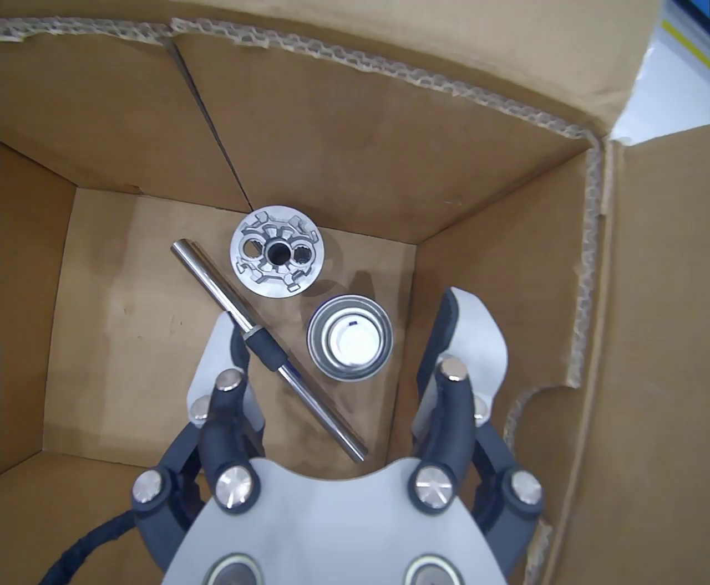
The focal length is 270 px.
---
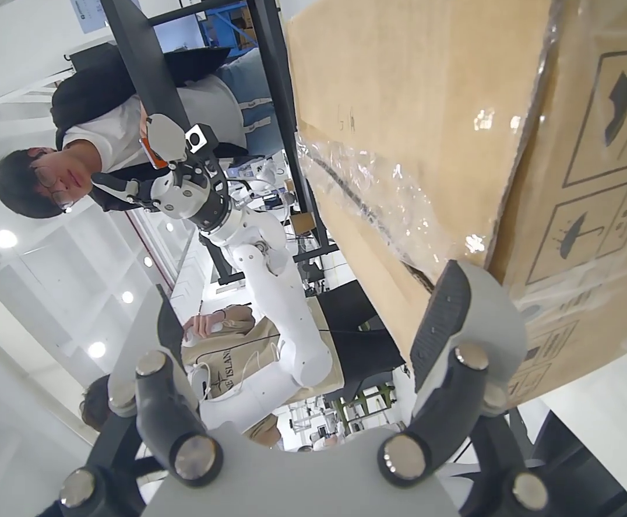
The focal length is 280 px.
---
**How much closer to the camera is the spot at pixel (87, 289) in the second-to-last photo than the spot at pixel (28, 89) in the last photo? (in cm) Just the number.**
260.3

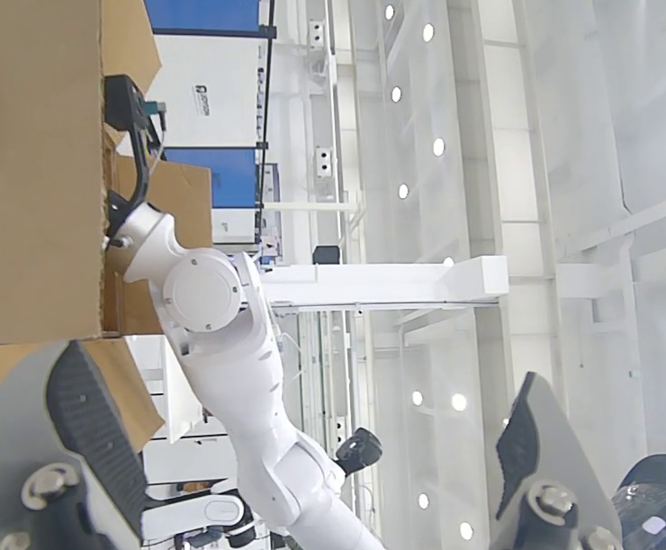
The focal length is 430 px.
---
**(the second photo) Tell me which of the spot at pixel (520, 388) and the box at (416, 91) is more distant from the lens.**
spot at pixel (520, 388)

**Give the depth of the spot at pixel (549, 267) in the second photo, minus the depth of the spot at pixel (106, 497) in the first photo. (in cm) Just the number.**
-7.6

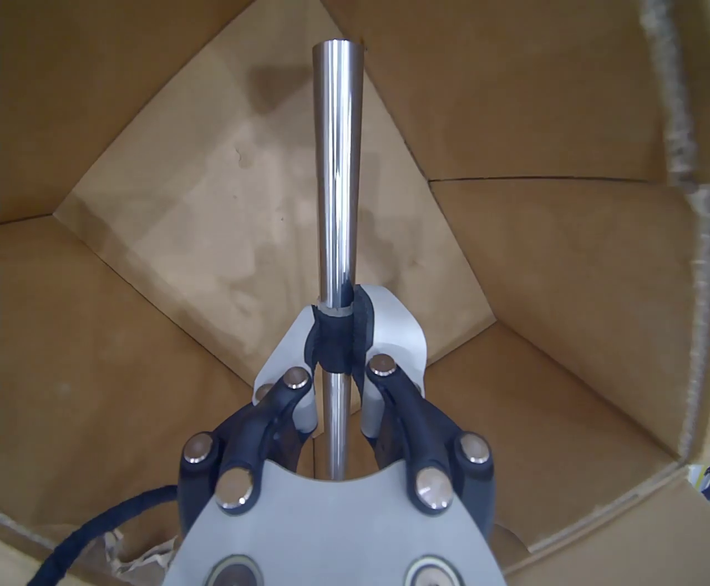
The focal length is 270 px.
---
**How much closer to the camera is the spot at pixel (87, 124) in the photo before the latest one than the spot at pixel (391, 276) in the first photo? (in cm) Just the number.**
4.0

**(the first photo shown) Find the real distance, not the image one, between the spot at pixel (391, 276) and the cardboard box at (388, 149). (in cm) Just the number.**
13.4

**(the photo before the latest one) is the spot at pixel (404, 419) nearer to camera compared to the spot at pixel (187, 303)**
no

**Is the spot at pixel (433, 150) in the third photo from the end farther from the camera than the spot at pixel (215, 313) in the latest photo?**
no

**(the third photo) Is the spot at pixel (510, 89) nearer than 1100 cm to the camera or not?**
yes

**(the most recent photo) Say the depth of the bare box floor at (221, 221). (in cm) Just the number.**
18.6

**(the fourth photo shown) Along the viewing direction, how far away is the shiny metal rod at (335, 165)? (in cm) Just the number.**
9.1

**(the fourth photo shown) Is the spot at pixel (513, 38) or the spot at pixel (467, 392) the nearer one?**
spot at pixel (513, 38)

